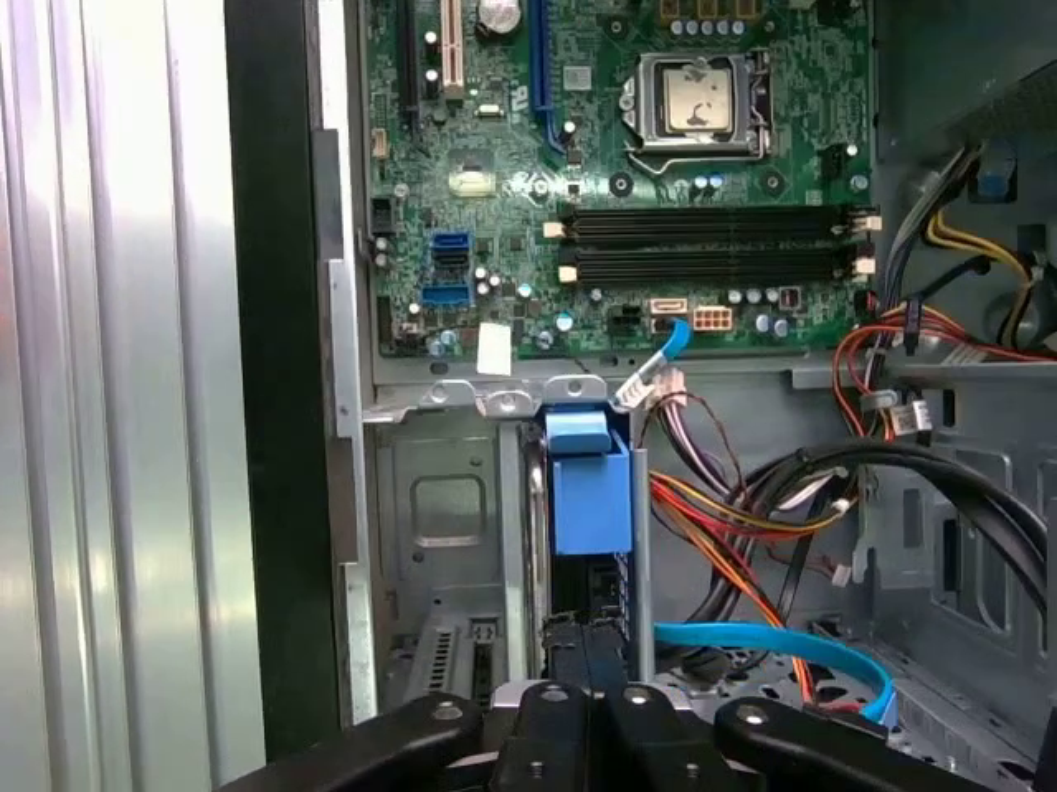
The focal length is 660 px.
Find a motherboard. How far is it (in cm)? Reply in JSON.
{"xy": [603, 172], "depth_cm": 31.3}
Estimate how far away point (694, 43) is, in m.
0.31
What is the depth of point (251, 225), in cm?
15.4
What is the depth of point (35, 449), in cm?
32.2
